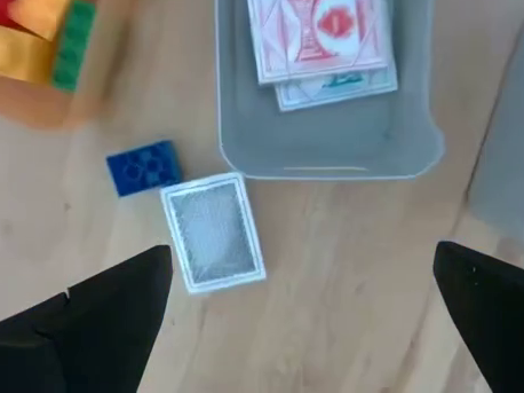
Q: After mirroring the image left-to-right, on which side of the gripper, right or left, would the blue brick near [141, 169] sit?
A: Right.
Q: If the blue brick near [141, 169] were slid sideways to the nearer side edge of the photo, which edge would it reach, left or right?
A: Left.
